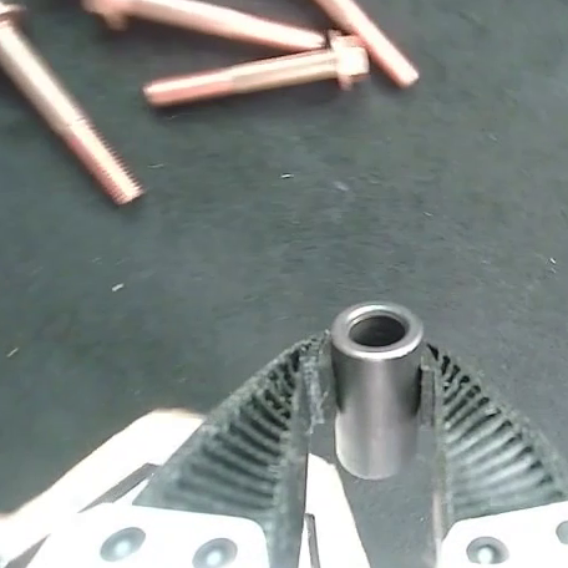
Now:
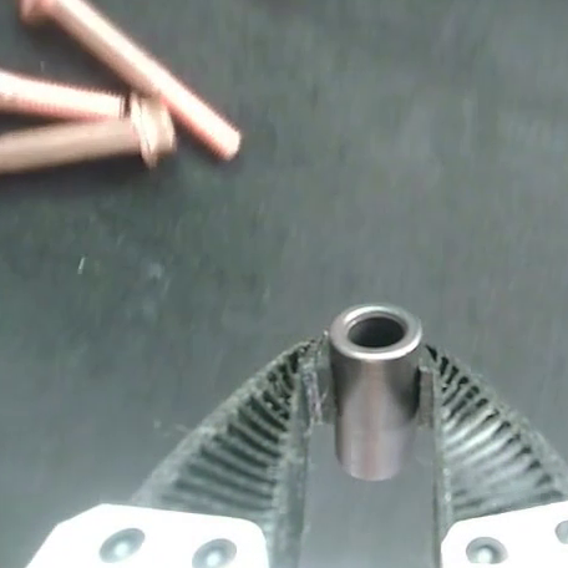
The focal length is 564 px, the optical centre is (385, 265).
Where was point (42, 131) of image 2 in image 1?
[264, 60]
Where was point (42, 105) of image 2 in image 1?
[264, 37]
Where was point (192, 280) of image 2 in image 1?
[369, 195]
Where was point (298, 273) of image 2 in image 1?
[455, 196]
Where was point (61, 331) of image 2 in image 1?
[269, 228]
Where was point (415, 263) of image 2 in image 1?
[558, 195]
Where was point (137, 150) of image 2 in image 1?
[335, 79]
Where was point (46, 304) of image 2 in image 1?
[259, 205]
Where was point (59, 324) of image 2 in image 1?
[268, 222]
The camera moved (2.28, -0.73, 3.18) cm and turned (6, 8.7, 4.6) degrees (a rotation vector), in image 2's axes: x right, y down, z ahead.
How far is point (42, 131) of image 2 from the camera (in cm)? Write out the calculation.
Same point in image 1: (264, 60)
Lens distortion: small
With the camera's turn undone = (264, 60) rotated by (-6, -8.7, -4.6) degrees = (162, 131)
Disparity in x = 162 − 42 = 120 px
Pixels from centre = 162 − 385 = -223 px
Depth = (focal length × move right − pixels from centre × move ahead) ÷ disparity = (564 × 2.28 − (-223) × 3.18) ÷ 120 = (1285.92 − (-709.14)) ÷ 120 = 1995.06 ÷ 120 = 16.6 cm
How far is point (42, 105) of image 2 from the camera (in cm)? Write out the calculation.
Same point in image 1: (264, 37)
Lens distortion: small
With the camera's turn undone = (264, 37) rotated by (-6, -8.7, -4.6) degrees = (161, 108)
Disparity in x = 161 − 42 = 119 px
Pixels from centre = 161 − 385 = -224 px
Depth = (focal length × move right − pixels from centre × move ahead) ÷ disparity = (564 × 2.28 − (-224) × 3.18) ÷ 119 = (1285.92 − (-712.32)) ÷ 119 = 1998.24 ÷ 119 = 16.8 cm
